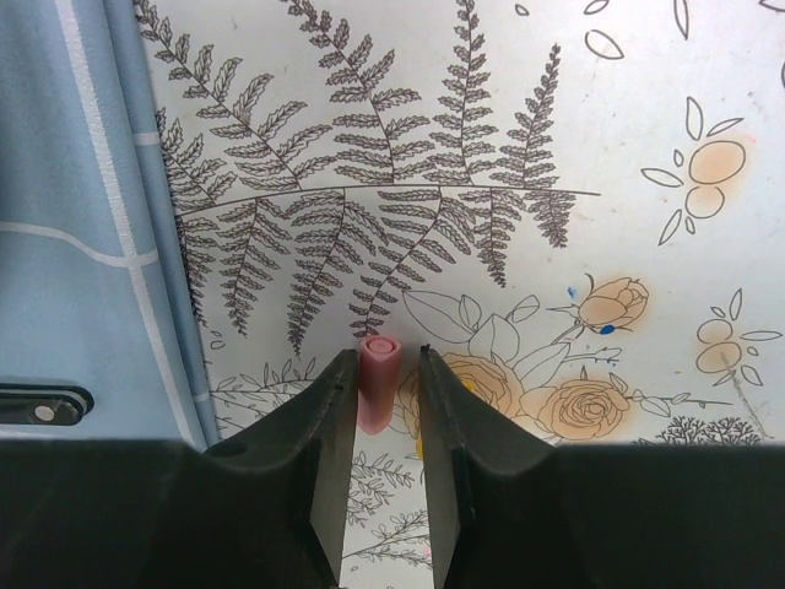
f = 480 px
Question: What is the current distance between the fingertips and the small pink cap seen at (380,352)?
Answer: 0.8 centimeters

